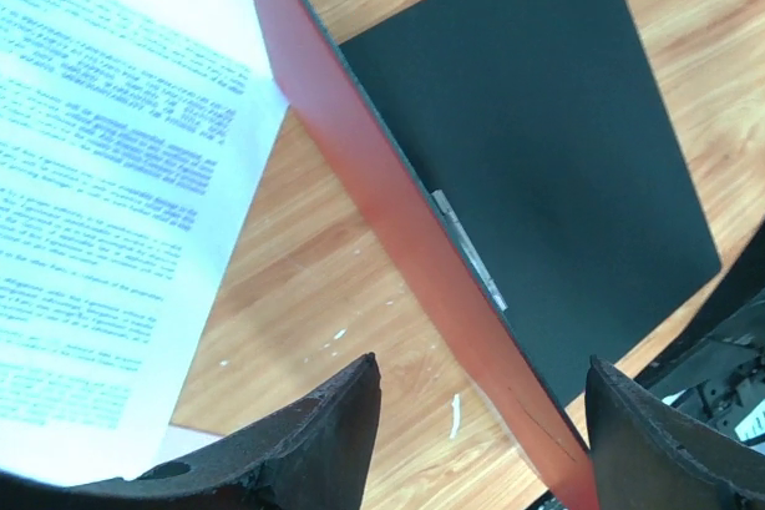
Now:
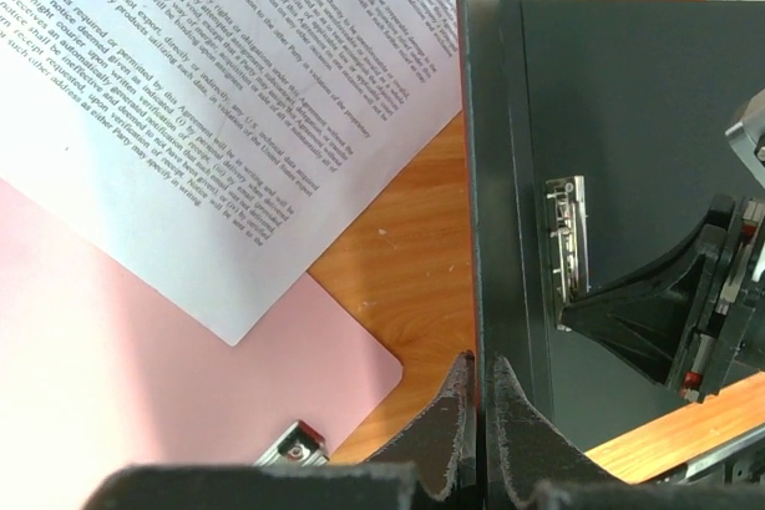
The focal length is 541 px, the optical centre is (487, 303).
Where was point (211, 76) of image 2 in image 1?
out of view
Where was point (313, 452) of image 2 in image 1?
out of view
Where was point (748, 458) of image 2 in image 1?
[720, 372]
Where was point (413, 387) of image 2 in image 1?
hidden
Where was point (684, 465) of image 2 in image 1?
hidden
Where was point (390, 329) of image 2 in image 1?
hidden
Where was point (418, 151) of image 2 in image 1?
[217, 285]
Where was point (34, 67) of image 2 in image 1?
out of view
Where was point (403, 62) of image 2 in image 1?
[161, 222]
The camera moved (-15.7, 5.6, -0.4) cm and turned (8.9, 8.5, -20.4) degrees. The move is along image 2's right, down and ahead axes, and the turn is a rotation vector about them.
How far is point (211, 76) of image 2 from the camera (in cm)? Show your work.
Match in image 1: out of view, so can't triangulate
Depth ≈ 23.6 cm
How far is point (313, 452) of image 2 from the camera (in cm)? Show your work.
Match in image 1: out of view, so can't triangulate
Depth ≈ 29.2 cm
